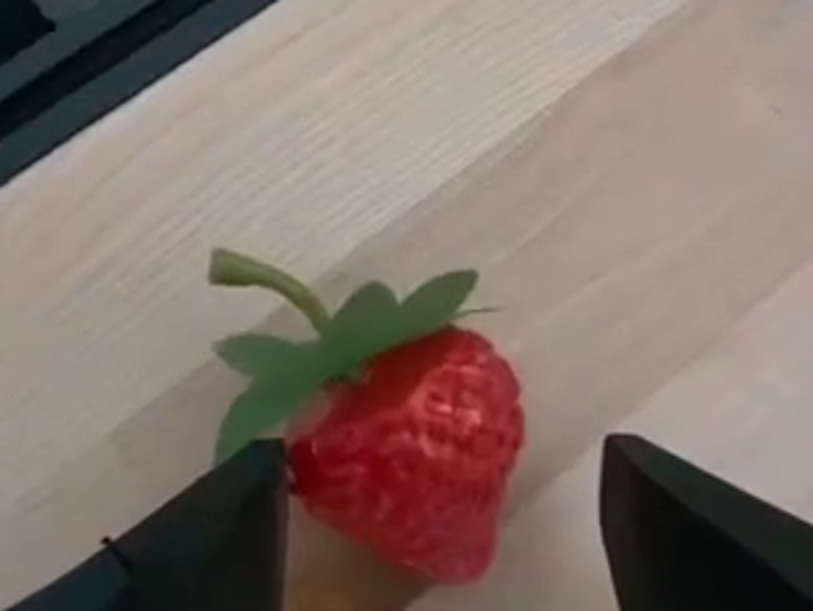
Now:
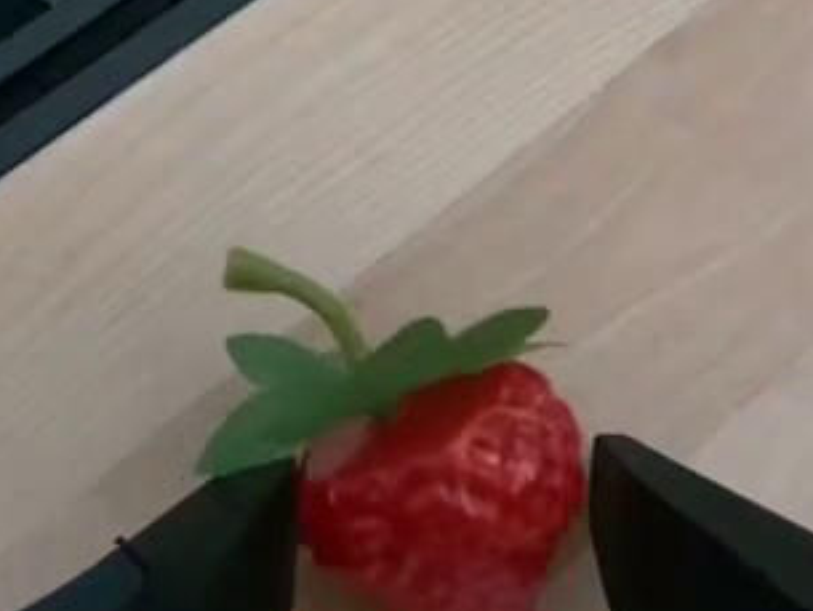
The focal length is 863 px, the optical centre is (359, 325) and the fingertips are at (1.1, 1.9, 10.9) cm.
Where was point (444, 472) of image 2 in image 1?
[406, 422]
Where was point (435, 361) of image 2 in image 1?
[392, 327]
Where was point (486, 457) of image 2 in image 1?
[440, 407]
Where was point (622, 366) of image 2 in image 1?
[570, 341]
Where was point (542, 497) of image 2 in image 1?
[489, 438]
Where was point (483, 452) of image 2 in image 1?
[437, 403]
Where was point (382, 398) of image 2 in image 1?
[351, 363]
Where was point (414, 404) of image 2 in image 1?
[378, 366]
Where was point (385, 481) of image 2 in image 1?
[358, 433]
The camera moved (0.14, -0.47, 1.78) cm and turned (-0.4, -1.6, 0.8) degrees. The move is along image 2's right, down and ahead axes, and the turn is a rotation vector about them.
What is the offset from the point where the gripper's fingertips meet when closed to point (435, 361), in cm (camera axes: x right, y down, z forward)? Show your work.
Same point in image 1: (392, 327)
Lens distortion: small
Without the rotation = (392, 327) rotated by (0.4, 1.6, -0.8) degrees = (416, 320)
Disparity in y = 320 - 361 = -41 px
Pixels from centre = 320 - 325 = -5 px
Depth = (focal length * move down - pixels from centre * move ahead) / disparity = (863 * (-0.47) - (-5) * 1.78) / (-41) = (-405.61 - (-8.9)) / (-41) = -396.71 / (-41) = 9.7 cm
Right of the camera = (x - centre x) * depth / focal length = (435 - 359) * 9.7 / 863 = 0.9 cm
Down from the camera = (y - centre y) * depth / focal length = (361 - 325) * 9.7 / 863 = 0.4 cm
From the fingertips = (right, down, depth) - fingertips = (0.9, 0.4, 9.7) - (1.1, 1.9, 10.9) = (-0.2, -1.5, -1.2) cm
Between the fingers? maybe
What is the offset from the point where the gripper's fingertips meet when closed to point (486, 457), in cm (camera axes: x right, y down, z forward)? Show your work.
Same point in image 1: (440, 407)
Lens distortion: small
Without the rotation = (440, 407) rotated by (0.4, 1.6, -0.8) degrees = (465, 400)
Disparity in y = 400 - 457 = -57 px
Pixels from centre = 400 - 325 = 75 px
Depth = (focal length * move down - pixels from centre * move ahead) / disparity = (863 * (-0.47) - 75 * 1.78) / (-57) = (-405.61 - 133.5) / (-57) = -539.11 / (-57) = 9.5 cm
Right of the camera = (x - centre x) * depth / focal length = (486 - 359) * 9.5 / 863 = 1.4 cm
Down from the camera = (y - centre y) * depth / focal length = (457 - 325) * 9.5 / 863 = 1.5 cm
From the fingertips = (right, down, depth) - fingertips = (1.4, 1.5, 9.5) - (1.1, 1.9, 10.9) = (0.3, -0.4, -1.4) cm
Between the fingers? yes
